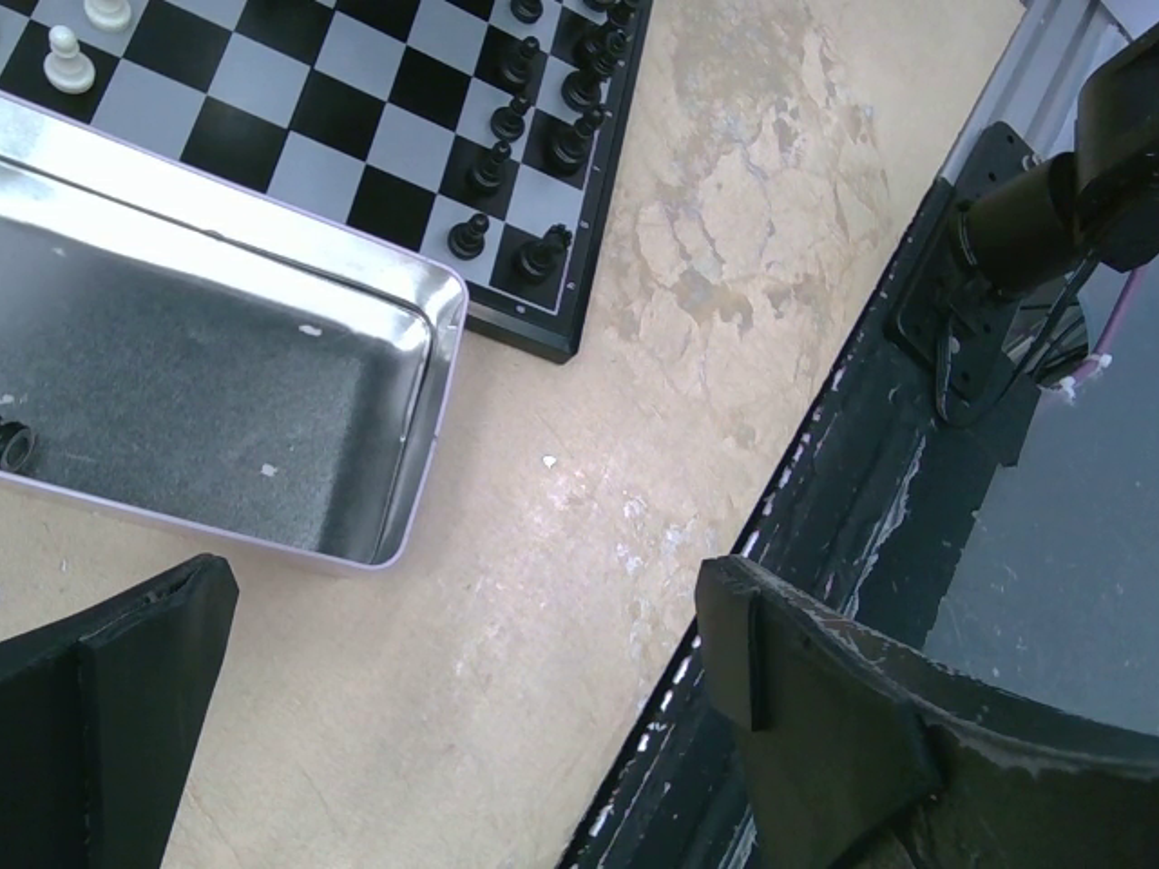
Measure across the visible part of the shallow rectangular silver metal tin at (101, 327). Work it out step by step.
Physical span ≈ 12.0 cm
Endpoints: (54, 492), (152, 156)
Apparent span = √((152 − 54)² + (492 − 156)²) = 350 px
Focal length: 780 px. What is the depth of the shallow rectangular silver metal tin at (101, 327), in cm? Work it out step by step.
Distance = focal length × physical span ÷ apparent span = 780 × 12.0 ÷ 350 = 26.7 cm
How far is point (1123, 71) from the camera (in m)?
0.36
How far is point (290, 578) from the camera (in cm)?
28.9
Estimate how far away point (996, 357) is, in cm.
44.9
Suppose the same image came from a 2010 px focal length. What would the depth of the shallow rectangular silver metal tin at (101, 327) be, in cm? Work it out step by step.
Distance = focal length × physical span ÷ apparent span = 2010 × 12.0 ÷ 350 = 68.9 cm
